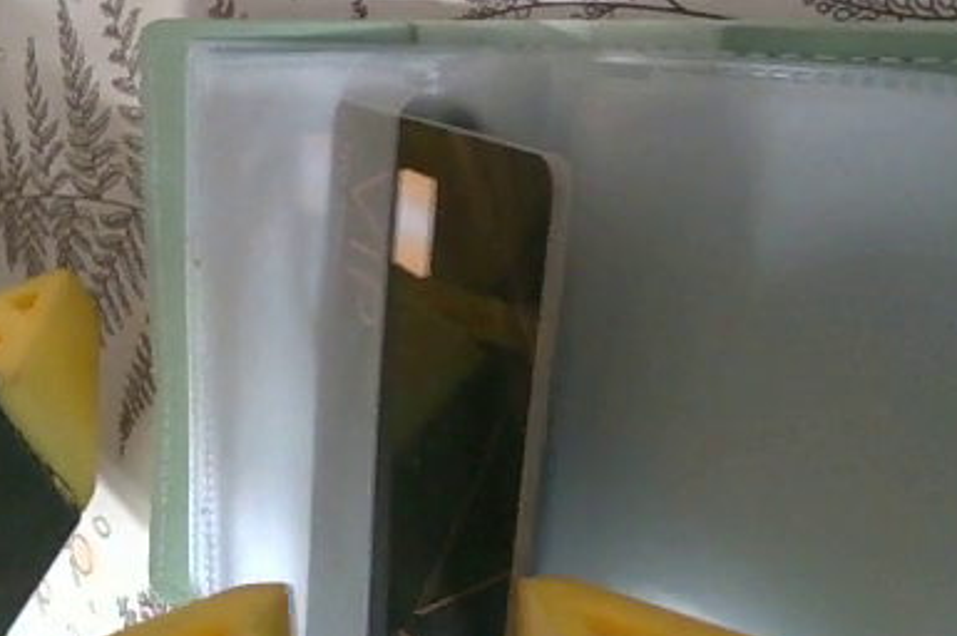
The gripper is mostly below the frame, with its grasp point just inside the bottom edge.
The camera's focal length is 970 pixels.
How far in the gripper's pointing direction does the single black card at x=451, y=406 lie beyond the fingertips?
Approximately 2.2 cm.

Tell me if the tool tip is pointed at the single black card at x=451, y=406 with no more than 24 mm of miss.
Yes.

